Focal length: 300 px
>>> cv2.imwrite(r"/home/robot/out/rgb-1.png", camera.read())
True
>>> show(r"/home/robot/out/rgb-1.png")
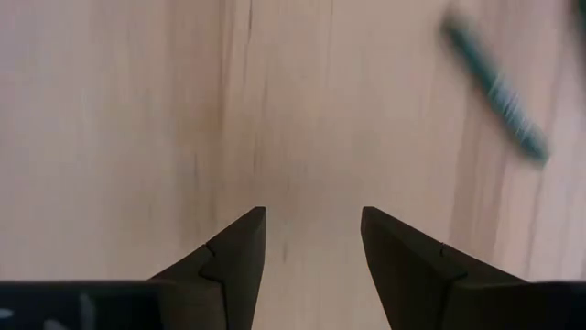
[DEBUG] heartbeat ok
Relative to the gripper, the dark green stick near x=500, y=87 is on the right.
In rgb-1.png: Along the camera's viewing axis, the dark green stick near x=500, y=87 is 140 millimetres out.
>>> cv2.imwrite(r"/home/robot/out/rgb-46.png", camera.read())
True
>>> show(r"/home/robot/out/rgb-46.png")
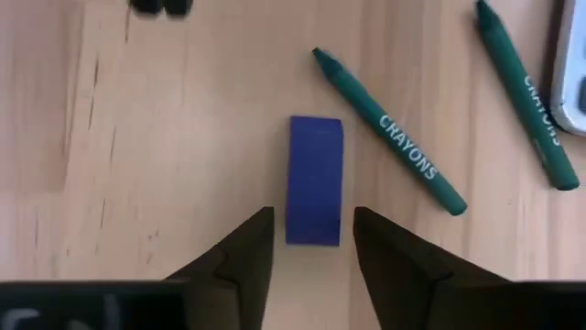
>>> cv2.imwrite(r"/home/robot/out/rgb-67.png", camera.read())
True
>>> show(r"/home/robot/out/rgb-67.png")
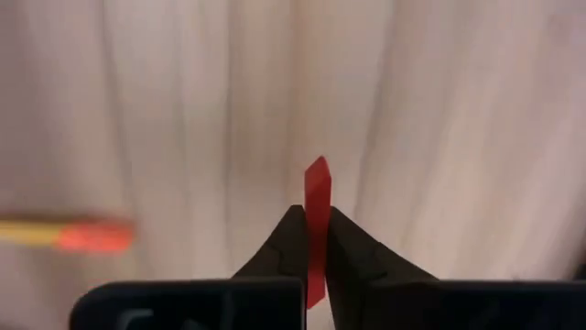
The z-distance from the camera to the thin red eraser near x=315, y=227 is 92 millimetres.
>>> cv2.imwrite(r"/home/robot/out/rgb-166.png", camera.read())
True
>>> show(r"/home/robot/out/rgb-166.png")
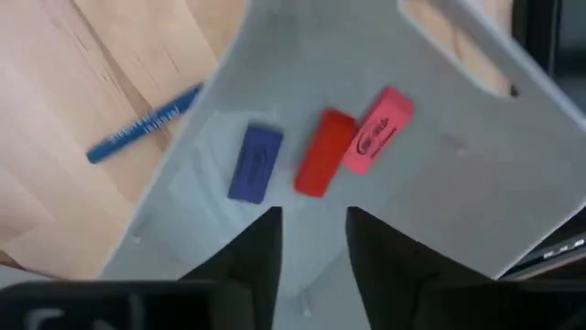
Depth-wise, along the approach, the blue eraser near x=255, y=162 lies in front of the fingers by 66 millimetres.
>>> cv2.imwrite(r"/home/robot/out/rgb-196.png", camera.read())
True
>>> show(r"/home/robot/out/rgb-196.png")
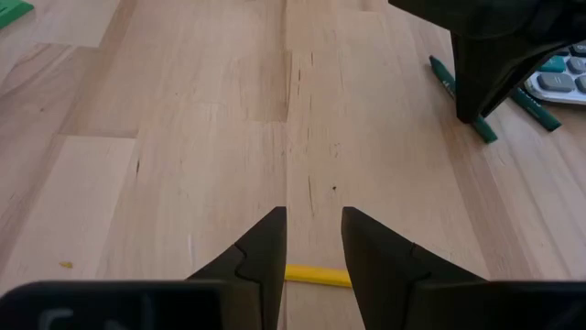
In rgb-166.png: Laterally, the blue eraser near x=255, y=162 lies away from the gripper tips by 32 millimetres left.
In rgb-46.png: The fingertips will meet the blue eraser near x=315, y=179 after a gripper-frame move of 2 millimetres left, 13 millimetres up and 7 millimetres forward.
